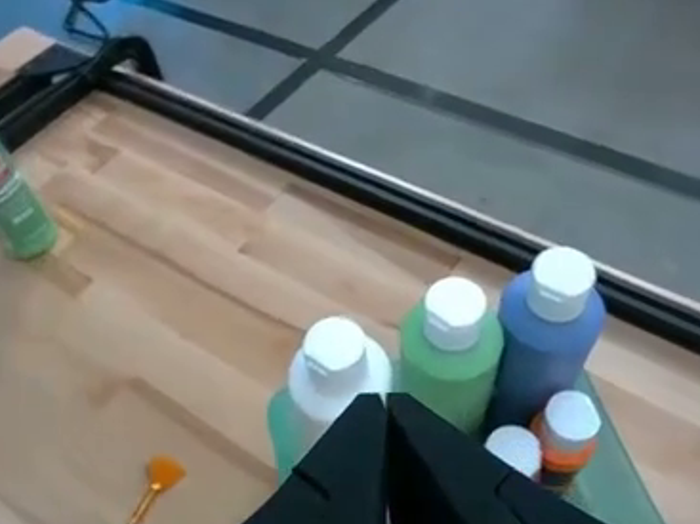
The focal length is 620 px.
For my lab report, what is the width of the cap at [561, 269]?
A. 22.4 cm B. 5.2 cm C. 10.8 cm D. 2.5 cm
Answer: D
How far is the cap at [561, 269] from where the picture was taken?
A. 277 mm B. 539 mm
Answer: A
